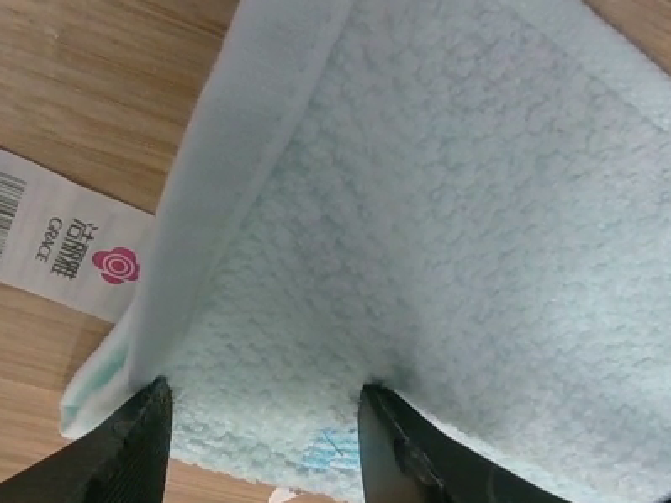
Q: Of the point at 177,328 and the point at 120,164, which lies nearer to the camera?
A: The point at 120,164.
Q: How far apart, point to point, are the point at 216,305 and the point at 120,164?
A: Roughly 3.4 cm.
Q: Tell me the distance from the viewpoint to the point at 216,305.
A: Roughly 12.8 cm.
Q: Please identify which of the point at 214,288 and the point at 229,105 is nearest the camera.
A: The point at 229,105.
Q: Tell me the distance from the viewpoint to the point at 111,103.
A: Roughly 10.3 cm.
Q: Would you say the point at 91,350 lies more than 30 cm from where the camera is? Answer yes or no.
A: No.
